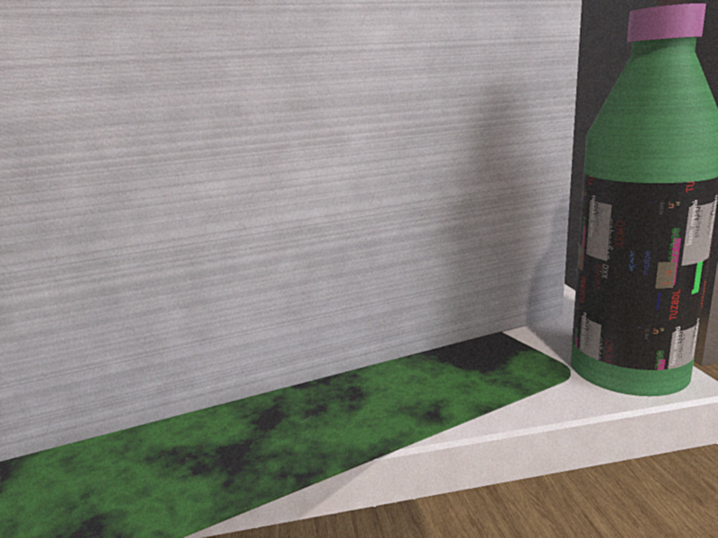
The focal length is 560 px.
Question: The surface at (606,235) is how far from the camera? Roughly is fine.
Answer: 268 mm

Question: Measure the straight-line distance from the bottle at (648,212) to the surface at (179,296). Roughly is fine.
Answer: 223 mm

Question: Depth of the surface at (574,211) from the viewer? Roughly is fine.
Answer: 1799 mm

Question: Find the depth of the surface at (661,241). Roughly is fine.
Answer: 255 mm

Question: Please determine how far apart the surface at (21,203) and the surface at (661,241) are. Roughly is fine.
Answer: 281 mm

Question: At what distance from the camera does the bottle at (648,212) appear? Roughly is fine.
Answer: 253 mm

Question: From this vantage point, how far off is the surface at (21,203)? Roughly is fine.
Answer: 235 mm

